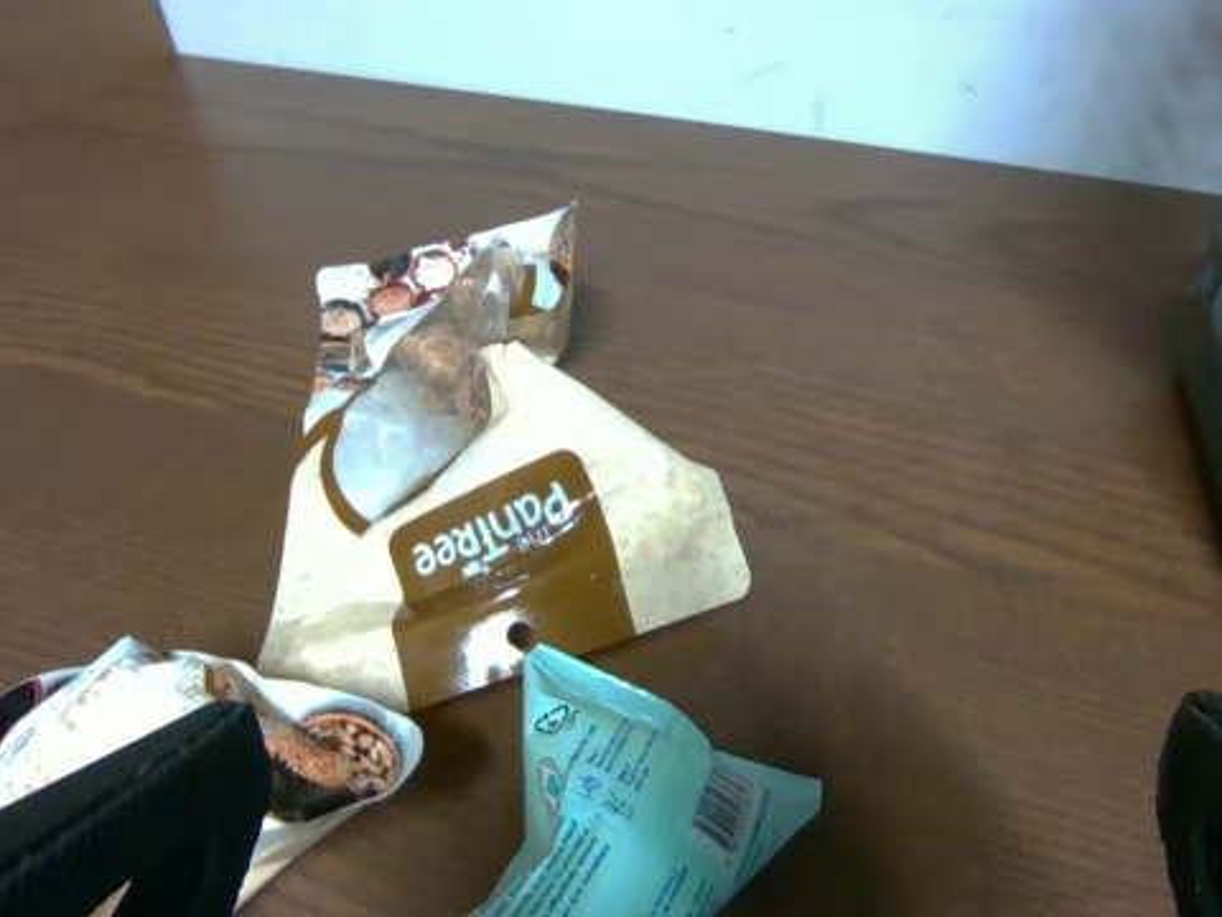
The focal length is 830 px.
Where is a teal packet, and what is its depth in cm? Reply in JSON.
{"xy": [660, 816], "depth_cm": 18.4}
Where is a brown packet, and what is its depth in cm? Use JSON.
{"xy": [502, 526], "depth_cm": 26.1}
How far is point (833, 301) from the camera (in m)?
0.413
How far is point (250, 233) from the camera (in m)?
0.447
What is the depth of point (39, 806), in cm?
6.6
